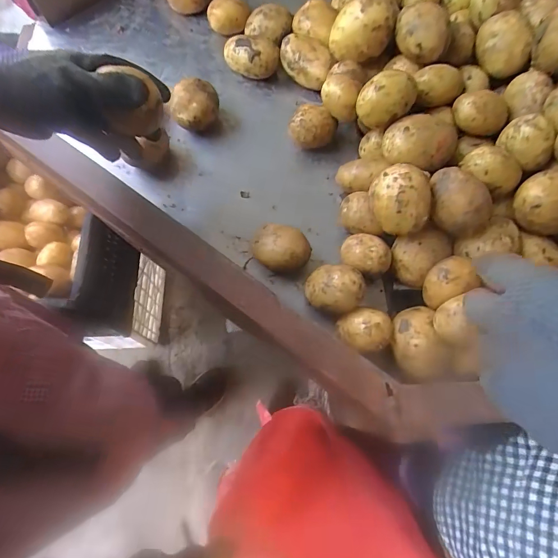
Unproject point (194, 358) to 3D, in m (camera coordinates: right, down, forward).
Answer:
(-0.246, 0.233, 1.048)

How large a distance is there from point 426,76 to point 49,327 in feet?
1.727

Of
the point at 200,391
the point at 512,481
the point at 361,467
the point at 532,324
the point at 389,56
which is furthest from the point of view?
the point at 200,391

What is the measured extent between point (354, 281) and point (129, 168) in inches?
12.18

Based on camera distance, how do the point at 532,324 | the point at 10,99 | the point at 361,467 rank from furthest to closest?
the point at 361,467, the point at 10,99, the point at 532,324

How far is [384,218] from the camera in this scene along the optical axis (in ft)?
1.156

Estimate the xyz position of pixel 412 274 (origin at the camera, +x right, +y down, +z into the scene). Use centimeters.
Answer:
(13.9, -0.5, 37.4)

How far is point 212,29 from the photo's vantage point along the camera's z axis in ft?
1.711

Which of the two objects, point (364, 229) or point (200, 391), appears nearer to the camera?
point (364, 229)

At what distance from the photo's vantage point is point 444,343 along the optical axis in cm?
31.8

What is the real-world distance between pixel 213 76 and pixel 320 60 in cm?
14.8

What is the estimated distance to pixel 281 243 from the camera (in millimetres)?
372

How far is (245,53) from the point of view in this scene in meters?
0.454

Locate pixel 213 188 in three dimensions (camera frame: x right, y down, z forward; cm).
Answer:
(-8.2, -11.3, 45.0)

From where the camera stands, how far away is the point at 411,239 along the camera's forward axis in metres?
0.371

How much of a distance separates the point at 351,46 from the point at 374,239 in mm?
253

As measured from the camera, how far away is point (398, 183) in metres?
0.341

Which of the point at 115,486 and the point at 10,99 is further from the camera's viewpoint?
the point at 115,486

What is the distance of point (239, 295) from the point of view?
0.340 metres

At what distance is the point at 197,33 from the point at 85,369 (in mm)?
491

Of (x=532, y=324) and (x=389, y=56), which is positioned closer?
(x=532, y=324)

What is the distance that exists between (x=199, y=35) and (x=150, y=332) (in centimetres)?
72.4

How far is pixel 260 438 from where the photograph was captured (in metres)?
0.558
